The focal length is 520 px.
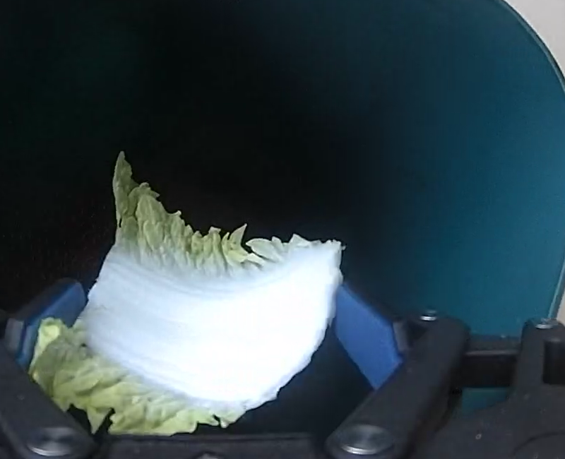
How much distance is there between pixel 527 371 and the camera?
0.078m

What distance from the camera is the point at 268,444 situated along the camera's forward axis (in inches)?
2.38

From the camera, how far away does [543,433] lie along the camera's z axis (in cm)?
6.0

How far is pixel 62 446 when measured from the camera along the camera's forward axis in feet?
0.179

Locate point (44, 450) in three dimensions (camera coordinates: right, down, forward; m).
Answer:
(-0.027, 0.027, 0.053)

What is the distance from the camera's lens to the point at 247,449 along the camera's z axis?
2.34 inches

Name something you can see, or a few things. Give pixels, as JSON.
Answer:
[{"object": "cabbage leaf", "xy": [215, 320]}]

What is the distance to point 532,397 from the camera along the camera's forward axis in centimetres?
6.8

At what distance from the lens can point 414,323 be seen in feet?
0.334

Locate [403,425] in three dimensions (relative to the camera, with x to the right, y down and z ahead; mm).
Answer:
(17, 26, 65)

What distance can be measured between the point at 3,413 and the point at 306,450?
0.128 feet

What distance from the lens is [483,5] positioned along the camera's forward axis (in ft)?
0.501
